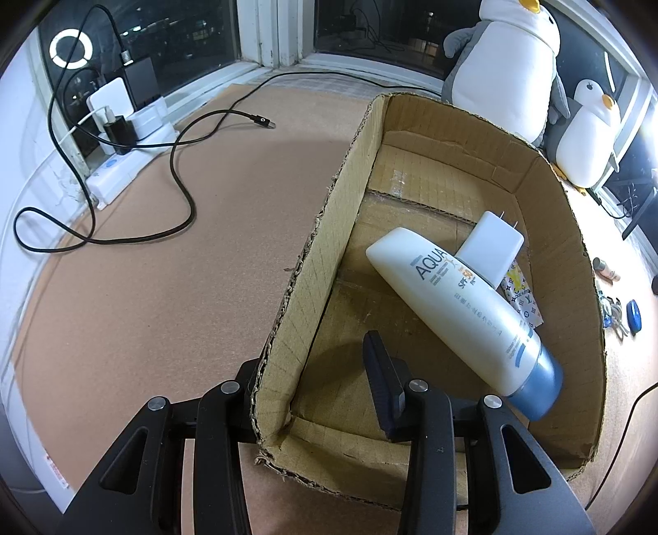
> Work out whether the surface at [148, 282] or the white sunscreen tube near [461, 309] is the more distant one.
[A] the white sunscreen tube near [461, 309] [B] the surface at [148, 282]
B
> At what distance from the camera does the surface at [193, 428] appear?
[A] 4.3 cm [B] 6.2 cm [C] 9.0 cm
B
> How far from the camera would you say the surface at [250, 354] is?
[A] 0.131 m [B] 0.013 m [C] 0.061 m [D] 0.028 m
A
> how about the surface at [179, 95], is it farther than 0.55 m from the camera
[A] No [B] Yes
A
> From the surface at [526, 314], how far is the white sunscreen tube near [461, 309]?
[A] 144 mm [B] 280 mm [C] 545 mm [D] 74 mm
D
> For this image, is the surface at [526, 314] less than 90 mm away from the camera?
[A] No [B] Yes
A
